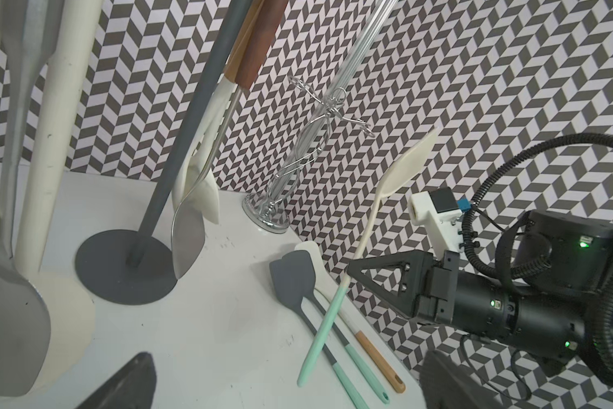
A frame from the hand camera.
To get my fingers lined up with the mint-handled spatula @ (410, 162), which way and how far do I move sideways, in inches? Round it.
right by 6
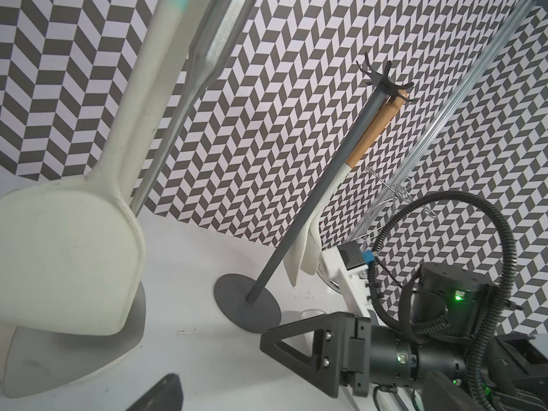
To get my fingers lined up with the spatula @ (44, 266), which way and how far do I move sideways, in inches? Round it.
left by 7
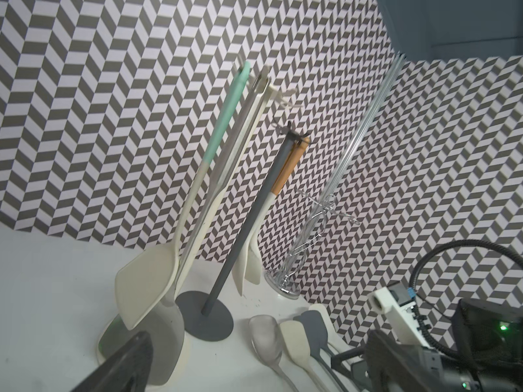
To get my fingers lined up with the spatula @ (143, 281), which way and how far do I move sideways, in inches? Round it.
left by 5
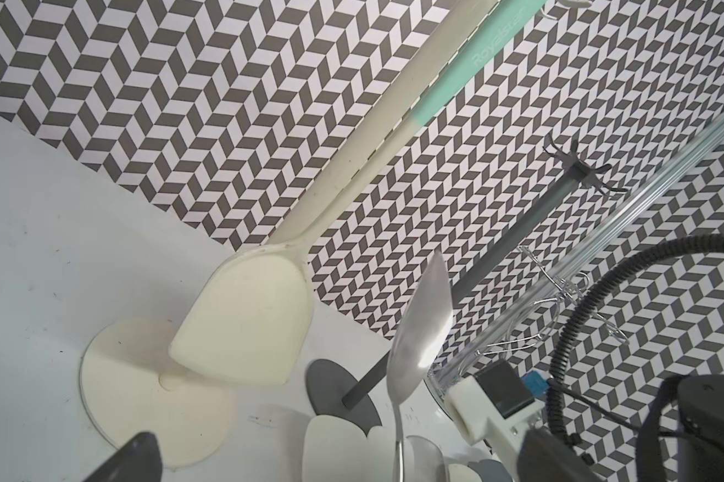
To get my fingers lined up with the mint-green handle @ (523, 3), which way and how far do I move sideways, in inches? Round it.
right by 4
